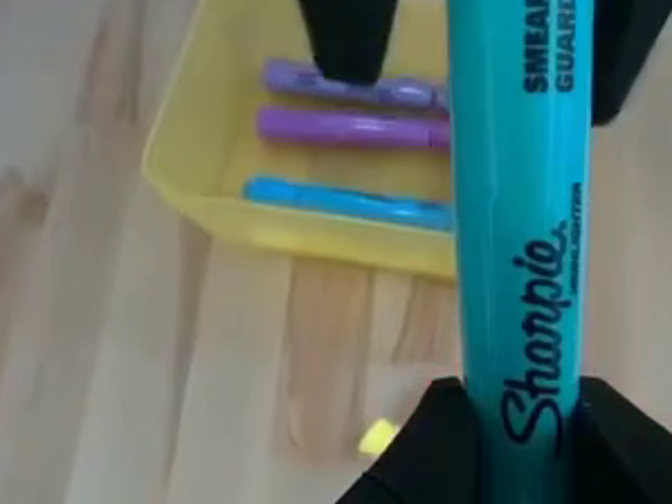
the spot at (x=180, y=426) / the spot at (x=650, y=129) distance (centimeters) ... 29.3
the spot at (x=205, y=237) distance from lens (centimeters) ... 40.0
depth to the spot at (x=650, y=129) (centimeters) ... 39.2
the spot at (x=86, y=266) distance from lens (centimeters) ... 40.1
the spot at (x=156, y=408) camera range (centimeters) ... 36.5
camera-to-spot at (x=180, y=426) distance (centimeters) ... 35.9
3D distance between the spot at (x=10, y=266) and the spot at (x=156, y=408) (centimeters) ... 11.2
